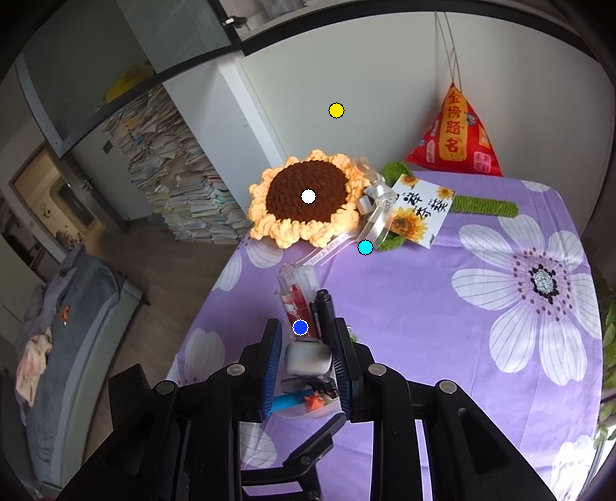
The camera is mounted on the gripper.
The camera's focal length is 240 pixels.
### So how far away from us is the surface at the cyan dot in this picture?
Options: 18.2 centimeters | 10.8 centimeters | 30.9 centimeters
30.9 centimeters

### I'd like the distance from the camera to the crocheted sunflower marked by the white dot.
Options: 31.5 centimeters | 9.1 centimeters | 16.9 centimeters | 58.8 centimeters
31.5 centimeters

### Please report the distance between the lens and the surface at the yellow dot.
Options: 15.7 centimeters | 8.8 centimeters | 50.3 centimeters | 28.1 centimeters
50.3 centimeters

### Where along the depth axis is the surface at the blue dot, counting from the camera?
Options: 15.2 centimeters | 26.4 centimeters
15.2 centimeters

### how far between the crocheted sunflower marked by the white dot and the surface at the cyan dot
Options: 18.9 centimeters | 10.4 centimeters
10.4 centimeters

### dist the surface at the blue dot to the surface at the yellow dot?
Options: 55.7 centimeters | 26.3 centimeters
55.7 centimeters

